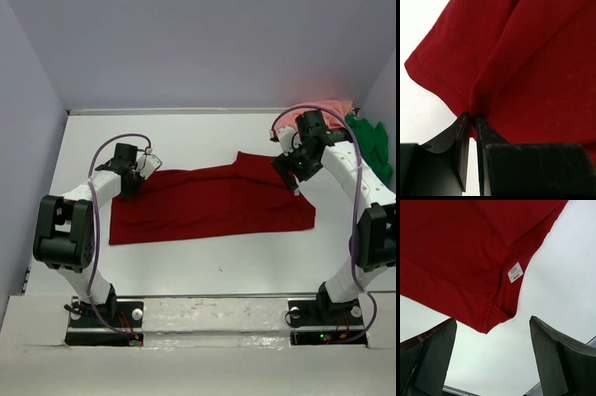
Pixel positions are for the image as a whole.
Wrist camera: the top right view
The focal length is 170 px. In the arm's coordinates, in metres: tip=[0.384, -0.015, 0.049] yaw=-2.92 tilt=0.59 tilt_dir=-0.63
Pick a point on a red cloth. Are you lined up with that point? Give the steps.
Red cloth: pixel (520, 55)
Going straight down, the gripper lands at: (475, 111)
Error right in the image ≈ 0.034 m
Error up in the image ≈ 0.051 m
Image right, in the arm's axes = (cos(yaw), sin(yaw)) = (cos(-2.92), sin(-2.92)) = (-0.976, -0.220)
Image up, in the arm's axes = (-sin(yaw), cos(yaw)) = (0.220, -0.976)
Move = error right × image right + error up × image up = 0.034 × (-0.976, -0.220) + 0.051 × (0.220, -0.976) = (-0.022, -0.057) m
New position = tip + move = (0.384, -0.015) + (-0.022, -0.057) = (0.362, -0.072) m
Distance to move = √((-0.022)² + (-0.057)²) = 0.061 m
Lined up (within 0.02 m)? 0.061 ≥ 0.02, so no
